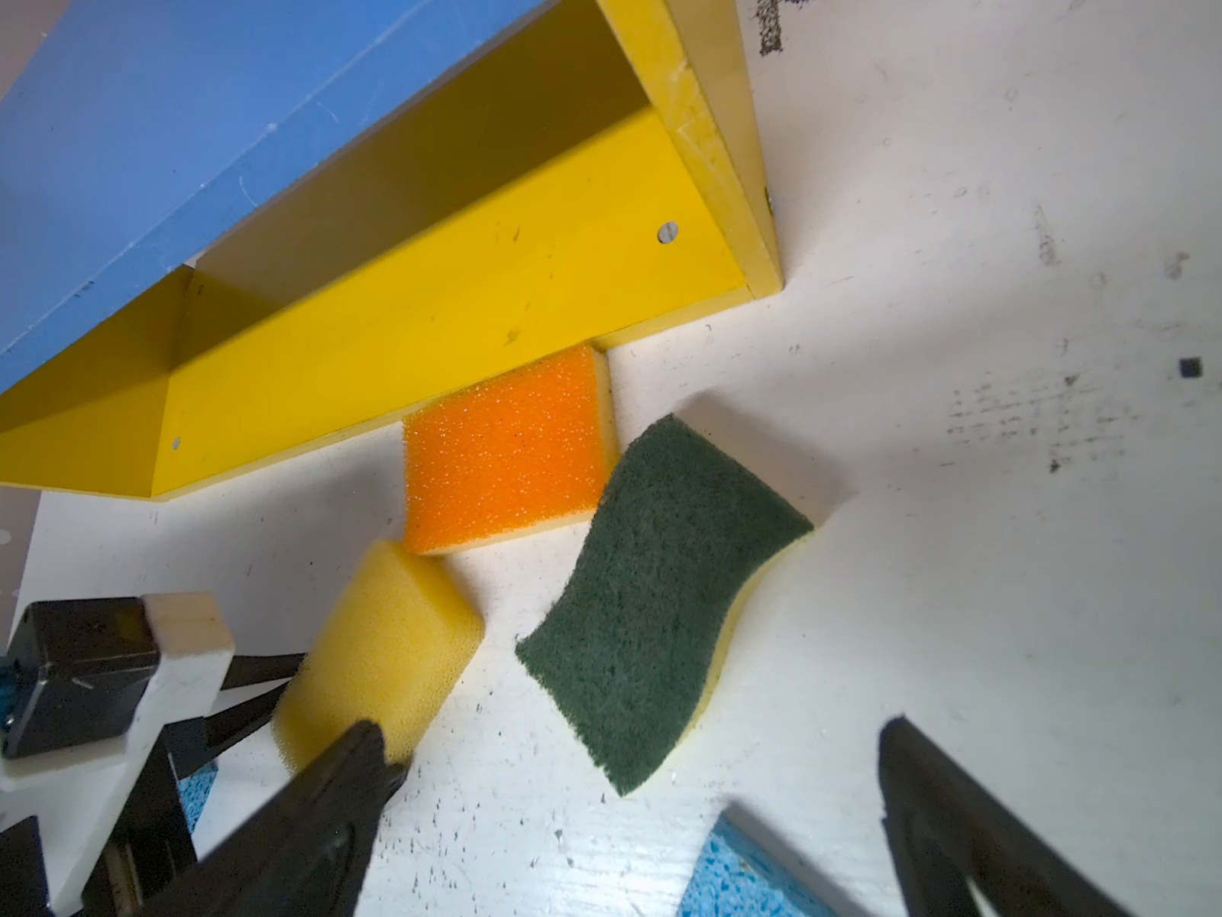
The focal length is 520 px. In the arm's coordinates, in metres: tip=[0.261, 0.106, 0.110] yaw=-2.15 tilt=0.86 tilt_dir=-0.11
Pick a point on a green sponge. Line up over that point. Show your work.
Green sponge: at (627, 647)
Spot straight below the gripper: (767, 683)
Gap right in the image ≈ -0.044 m
Gap up in the image ≈ 0.011 m
Image right, in the arm's axes = (cos(yaw), sin(yaw)) = (cos(-2.15), sin(-2.15)) = (-0.547, -0.837)
Image up, in the arm's axes = (-sin(yaw), cos(yaw)) = (0.837, -0.547)
Move = gap right × image right + gap up × image up = -0.044 × (-0.547, -0.837) + 0.011 × (0.837, -0.547) = (0.033, 0.031) m
Target = tip + move = (0.261, 0.106) + (0.033, 0.031) = (0.294, 0.137) m
Length of the move = √(0.033² + 0.031²) = 0.045 m
Already lined up (within 0.02 m)? 0.045 ≥ 0.02, so no
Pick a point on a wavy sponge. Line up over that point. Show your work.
Wavy sponge: at (398, 641)
Spot straight below the gripper: (767, 683)
Gap right in the image ≈ -0.163 m
Gap up in the image ≈ 0.008 m
Image right, in the arm's axes = (cos(yaw), sin(yaw)) = (cos(-2.15), sin(-2.15)) = (-0.547, -0.837)
Image up, in the arm's axes = (-sin(yaw), cos(yaw)) = (0.837, -0.547)
Move = gap right × image right + gap up × image up = -0.163 × (-0.547, -0.837) + 0.008 × (0.837, -0.547) = (0.096, 0.132) m
Target = tip + move = (0.261, 0.106) + (0.096, 0.132) = (0.357, 0.238) m
Length of the move = √(0.096² + 0.132²) = 0.163 m
Already lined up (within 0.02 m)? 0.163 ≥ 0.02, so no
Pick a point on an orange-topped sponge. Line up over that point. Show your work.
Orange-topped sponge: at (509, 447)
Spot straight below the gripper: (767, 683)
Gap right in the image ≈ -0.107 m
Gap up in the image ≈ 0.089 m
Image right, in the arm's axes = (cos(yaw), sin(yaw)) = (cos(-2.15), sin(-2.15)) = (-0.547, -0.837)
Image up, in the arm's axes = (-sin(yaw), cos(yaw)) = (0.837, -0.547)
Move = gap right × image right + gap up × image up = -0.107 × (-0.547, -0.837) + 0.089 × (0.837, -0.547) = (0.133, 0.041) m
Target = tip + move = (0.261, 0.106) + (0.133, 0.041) = (0.394, 0.147) m
Length of the move = √(0.133² + 0.041²) = 0.139 m
Already lined up (within 0.02 m)? 0.139 ≥ 0.02, so no
